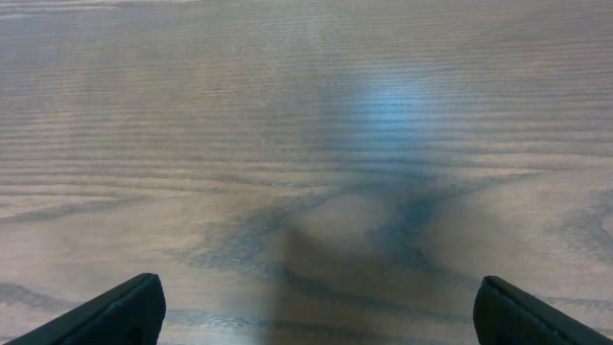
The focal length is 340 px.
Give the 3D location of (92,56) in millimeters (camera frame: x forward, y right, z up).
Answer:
(278, -174, 94)

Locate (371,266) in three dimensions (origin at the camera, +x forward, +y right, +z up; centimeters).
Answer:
(18.8, 3.6, -5.2)

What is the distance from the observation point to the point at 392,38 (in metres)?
0.25

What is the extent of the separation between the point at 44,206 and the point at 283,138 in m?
0.16

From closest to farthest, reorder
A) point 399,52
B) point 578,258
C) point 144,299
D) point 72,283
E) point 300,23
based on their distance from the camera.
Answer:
point 144,299
point 578,258
point 72,283
point 399,52
point 300,23

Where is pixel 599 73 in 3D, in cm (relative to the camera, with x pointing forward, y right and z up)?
(22.3, 20.0, 6.7)

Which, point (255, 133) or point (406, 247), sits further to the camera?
point (255, 133)

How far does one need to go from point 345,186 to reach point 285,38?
13.2 centimetres

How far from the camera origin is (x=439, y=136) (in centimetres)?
21.6

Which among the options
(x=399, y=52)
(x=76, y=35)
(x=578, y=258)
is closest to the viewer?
(x=578, y=258)

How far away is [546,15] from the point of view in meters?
0.25

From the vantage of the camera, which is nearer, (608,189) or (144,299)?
(144,299)

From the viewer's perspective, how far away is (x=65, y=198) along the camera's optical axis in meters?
0.23

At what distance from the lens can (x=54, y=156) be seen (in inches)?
9.52

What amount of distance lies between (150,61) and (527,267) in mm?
294

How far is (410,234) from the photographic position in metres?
0.19

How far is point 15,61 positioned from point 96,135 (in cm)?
11.9

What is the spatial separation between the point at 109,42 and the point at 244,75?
126mm

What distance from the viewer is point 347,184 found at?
8.25 inches

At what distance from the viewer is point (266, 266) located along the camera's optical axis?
0.20 meters

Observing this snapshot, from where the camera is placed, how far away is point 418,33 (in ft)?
0.83

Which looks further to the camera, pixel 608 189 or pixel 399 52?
pixel 399 52

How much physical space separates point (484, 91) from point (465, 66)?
24 millimetres
